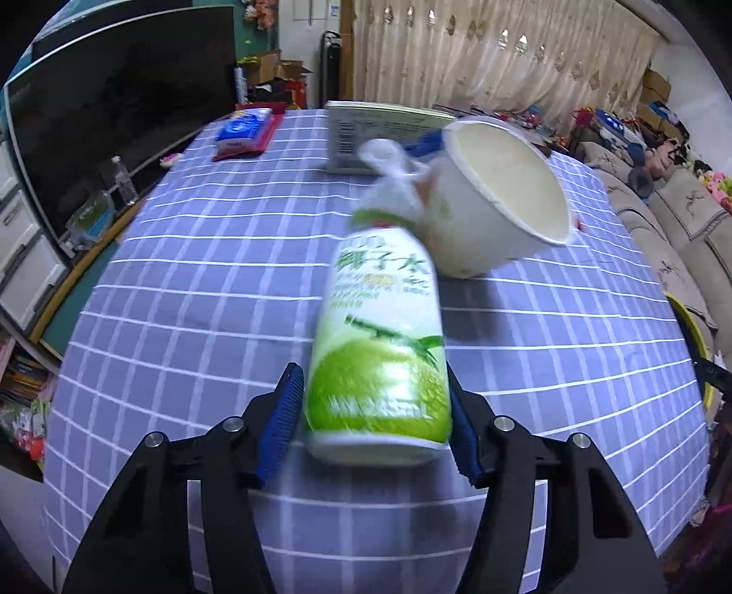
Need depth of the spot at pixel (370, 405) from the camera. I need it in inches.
3.3 in
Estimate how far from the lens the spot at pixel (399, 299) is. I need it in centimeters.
10.7 cm
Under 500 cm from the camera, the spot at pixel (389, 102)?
yes
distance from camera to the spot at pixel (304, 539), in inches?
3.4 in
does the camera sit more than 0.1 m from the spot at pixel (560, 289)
yes
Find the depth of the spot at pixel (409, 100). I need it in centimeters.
217.5 cm
